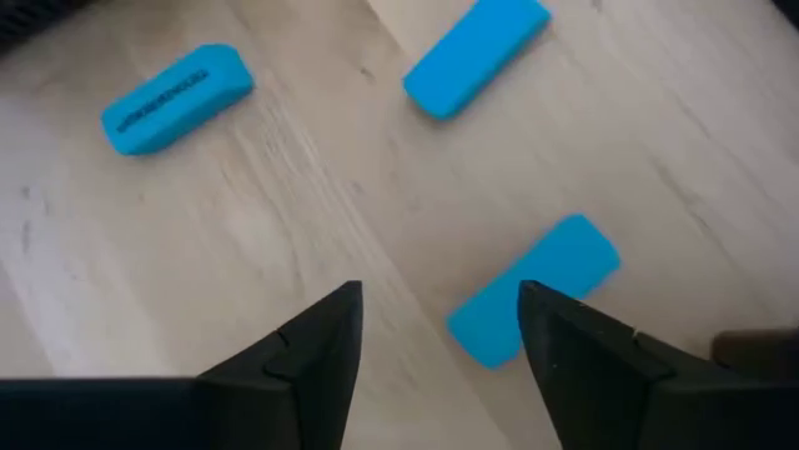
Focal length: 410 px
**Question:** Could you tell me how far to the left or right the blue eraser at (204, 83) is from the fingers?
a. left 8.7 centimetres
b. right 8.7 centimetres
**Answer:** a.

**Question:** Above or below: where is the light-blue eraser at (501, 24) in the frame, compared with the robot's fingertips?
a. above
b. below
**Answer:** a.

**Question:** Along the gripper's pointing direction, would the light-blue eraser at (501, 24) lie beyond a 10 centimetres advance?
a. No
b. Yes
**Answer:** a.

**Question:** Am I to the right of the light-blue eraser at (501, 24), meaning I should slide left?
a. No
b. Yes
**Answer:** a.

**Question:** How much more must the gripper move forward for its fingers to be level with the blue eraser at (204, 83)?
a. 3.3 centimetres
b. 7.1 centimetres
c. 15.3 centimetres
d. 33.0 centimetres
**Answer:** b.

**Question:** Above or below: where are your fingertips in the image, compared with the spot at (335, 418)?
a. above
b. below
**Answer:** a.

